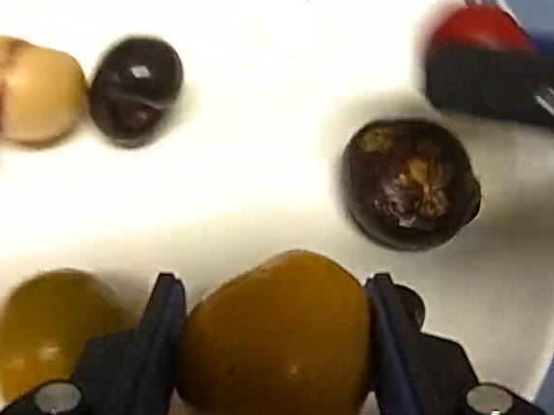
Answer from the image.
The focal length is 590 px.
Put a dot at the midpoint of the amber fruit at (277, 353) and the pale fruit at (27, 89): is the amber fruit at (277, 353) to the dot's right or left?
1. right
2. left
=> 1.
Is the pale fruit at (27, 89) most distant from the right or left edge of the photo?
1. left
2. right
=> 2.
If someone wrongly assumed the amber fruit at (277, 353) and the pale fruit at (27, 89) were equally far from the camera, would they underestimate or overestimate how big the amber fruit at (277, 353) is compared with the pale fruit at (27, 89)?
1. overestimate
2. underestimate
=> 1.
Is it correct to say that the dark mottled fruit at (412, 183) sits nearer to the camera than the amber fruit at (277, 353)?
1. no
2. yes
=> 1.
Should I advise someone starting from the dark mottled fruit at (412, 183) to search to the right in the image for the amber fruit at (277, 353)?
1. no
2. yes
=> 1.
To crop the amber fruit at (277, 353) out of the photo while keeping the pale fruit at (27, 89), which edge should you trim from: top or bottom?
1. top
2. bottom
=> 2.
